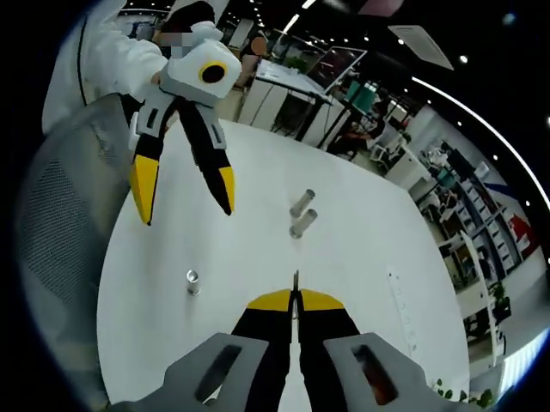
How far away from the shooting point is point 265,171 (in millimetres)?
423

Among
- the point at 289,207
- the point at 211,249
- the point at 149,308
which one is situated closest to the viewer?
the point at 149,308

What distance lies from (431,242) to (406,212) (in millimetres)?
223

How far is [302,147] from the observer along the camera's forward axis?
1.944 feet

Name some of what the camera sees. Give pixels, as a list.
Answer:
- thin cotter pin [295, 288]

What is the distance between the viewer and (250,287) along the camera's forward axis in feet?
0.796

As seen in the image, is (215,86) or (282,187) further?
(282,187)

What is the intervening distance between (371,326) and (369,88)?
1.875 metres

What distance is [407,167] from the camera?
2.726 meters

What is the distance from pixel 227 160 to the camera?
7.24 inches

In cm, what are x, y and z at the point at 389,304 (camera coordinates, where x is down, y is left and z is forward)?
(21.5, -23.7, 33.0)

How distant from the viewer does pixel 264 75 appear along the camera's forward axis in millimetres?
485

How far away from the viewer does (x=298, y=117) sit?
195.4cm

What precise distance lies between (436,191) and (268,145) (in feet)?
14.595

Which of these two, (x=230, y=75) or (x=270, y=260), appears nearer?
(x=230, y=75)

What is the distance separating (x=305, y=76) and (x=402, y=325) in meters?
1.034

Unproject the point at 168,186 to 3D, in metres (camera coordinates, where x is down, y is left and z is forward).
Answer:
(-0.043, 0.212, 0.278)

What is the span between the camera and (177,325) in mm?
163
